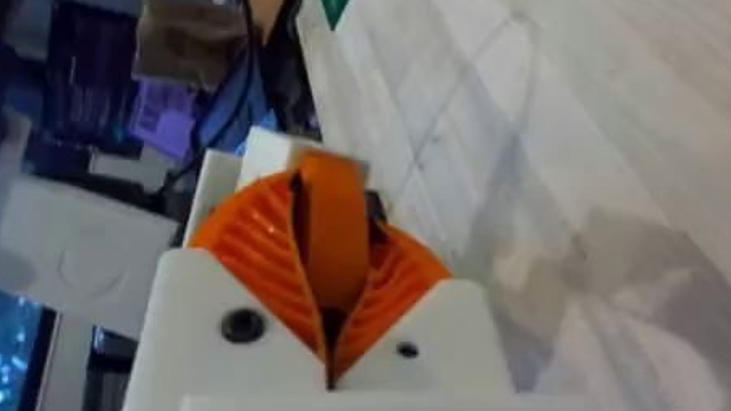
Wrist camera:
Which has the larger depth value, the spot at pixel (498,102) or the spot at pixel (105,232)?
The spot at pixel (498,102) is the more distant one.

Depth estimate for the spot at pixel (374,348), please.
Estimated at 14.7 centimeters.

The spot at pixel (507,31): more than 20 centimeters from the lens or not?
Yes

